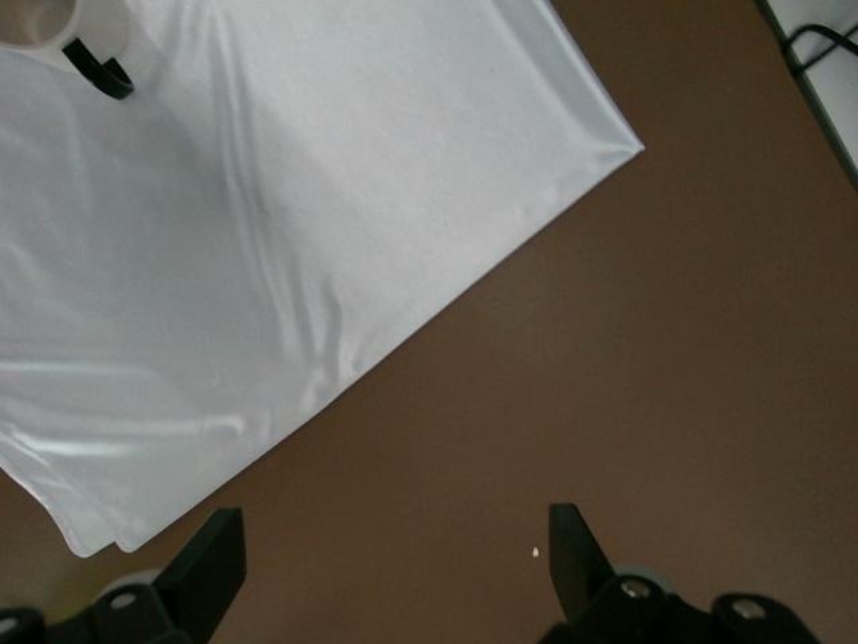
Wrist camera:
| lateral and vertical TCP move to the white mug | left 24.2 centimetres, up 23.9 centimetres |
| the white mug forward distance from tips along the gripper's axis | 23.0 centimetres |
